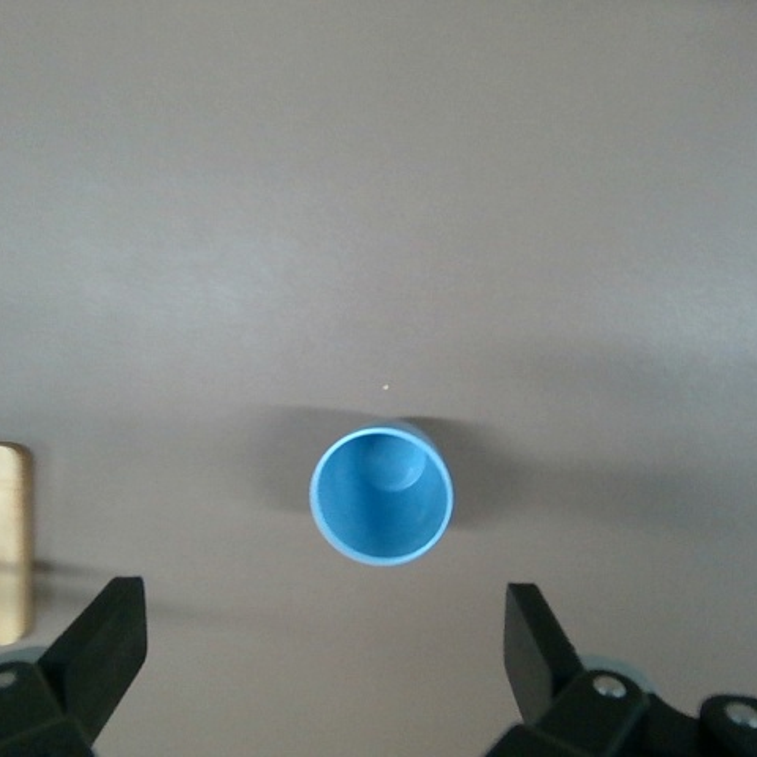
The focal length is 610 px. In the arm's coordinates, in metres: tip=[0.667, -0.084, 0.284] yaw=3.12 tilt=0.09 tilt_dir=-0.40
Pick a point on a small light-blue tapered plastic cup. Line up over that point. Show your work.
Small light-blue tapered plastic cup: pixel (382, 489)
Where the gripper would land: (384, 450)
Error right in the picture ≈ -0.001 m
Error up in the picture ≈ -0.029 m
Picture right, in the arm's axes = (cos(yaw), sin(yaw)) = (cos(3.12), sin(3.12)) = (-1.000, 0.022)
Picture up, in the arm's axes = (-sin(yaw), cos(yaw)) = (-0.022, -1.000)
Move = error right × picture right + error up × picture up = -0.001 × (-1.000, 0.022) + (-0.029) × (-0.022, -1.000) = (0.002, 0.029) m
Target = tip + move = (0.667, -0.084) + (0.002, 0.029) = (0.669, -0.055) m
Length of the move = √(0.002² + 0.029²) = 0.029 m
Lined up to begin with (within 0.02 m)? 0.029 ≥ 0.02, so no
